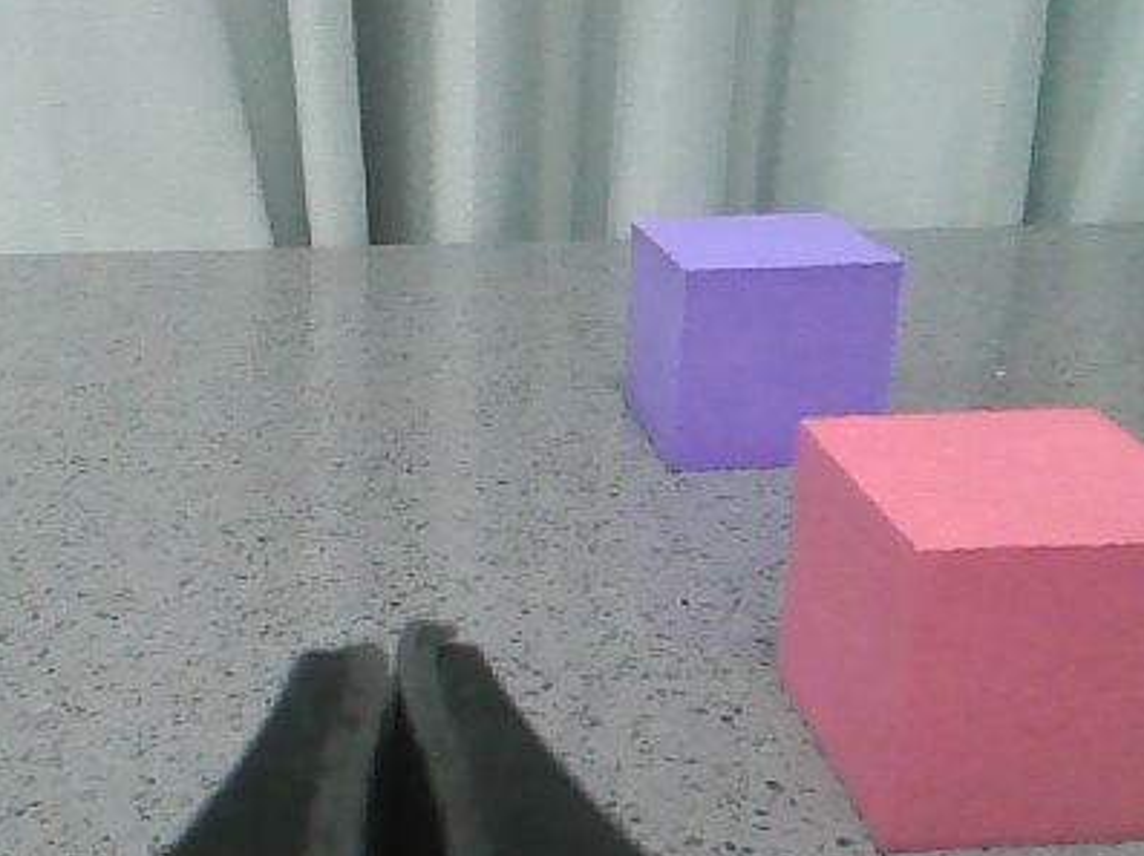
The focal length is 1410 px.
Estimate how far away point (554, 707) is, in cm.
29.1
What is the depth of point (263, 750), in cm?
9.8
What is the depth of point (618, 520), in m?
0.372
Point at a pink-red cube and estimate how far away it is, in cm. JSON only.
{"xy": [1021, 626], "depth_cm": 23.2}
